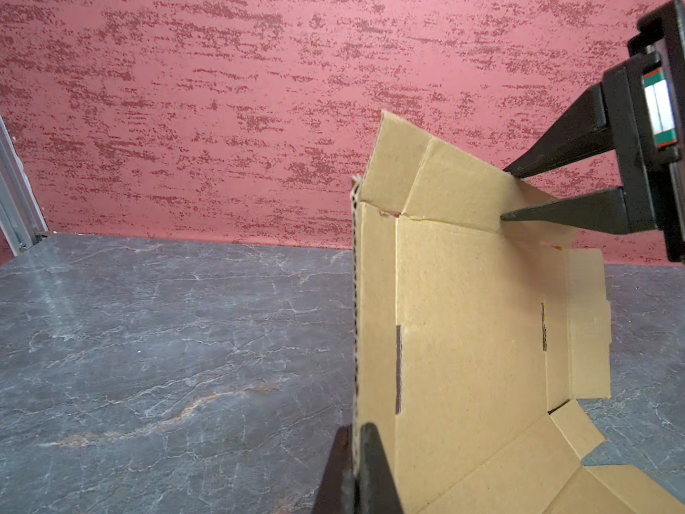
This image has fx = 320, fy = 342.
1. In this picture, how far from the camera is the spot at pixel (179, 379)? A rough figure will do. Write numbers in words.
Three hundred three millimetres.
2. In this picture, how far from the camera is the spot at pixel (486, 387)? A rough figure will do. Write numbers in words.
One hundred seventy millimetres.
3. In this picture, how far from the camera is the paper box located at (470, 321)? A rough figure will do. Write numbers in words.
One hundred sixty-five millimetres.
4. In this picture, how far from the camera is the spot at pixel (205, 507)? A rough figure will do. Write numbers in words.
Two hundred twenty millimetres.
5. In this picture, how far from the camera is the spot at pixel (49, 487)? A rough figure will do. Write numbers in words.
Two hundred twenty-seven millimetres.
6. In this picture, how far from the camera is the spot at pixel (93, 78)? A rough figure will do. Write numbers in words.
Four hundred thirty-five millimetres.
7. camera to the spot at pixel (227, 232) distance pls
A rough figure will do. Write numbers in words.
Five hundred forty-one millimetres.
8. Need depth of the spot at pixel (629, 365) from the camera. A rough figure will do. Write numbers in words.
Three hundred forty-six millimetres.
